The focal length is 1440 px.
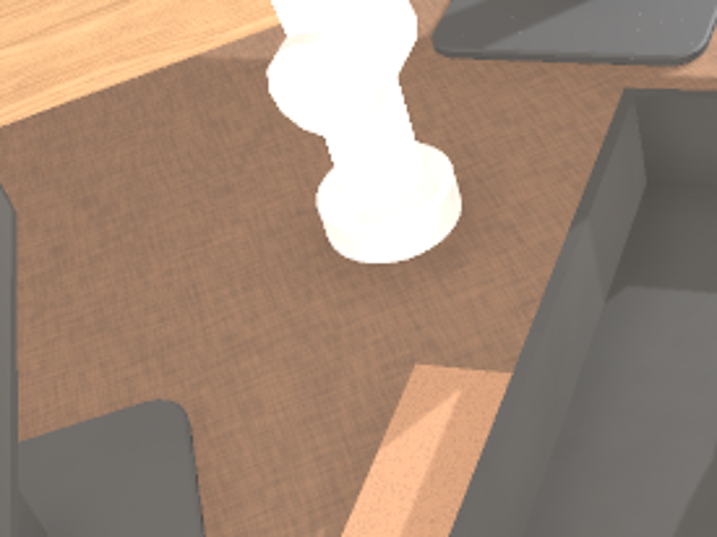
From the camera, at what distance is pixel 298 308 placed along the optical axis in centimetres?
94.9

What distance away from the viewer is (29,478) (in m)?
0.882

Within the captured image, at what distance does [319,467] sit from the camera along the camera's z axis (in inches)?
33.17

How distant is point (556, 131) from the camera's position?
1.019 meters

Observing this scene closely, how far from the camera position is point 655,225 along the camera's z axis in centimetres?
91.8

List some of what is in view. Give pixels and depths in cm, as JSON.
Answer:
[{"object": "box", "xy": [405, 514], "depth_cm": 77.1}]

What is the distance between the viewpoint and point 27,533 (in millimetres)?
810
